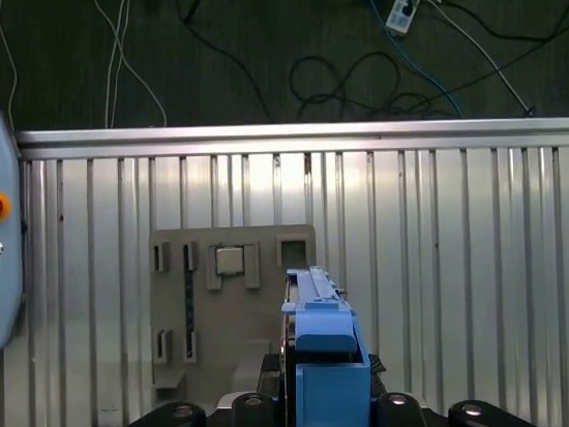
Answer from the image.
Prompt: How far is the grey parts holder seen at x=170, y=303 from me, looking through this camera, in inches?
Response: ~20.3 inches

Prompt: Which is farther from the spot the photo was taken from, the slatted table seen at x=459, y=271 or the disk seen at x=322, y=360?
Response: the slatted table

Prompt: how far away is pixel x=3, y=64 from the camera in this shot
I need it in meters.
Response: ~1.409 meters

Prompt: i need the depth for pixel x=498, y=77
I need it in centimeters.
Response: ~136.8 centimeters

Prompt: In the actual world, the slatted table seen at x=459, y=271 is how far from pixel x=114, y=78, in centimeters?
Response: ~129.8 centimeters

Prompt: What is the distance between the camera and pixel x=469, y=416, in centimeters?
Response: ~10.6 centimeters

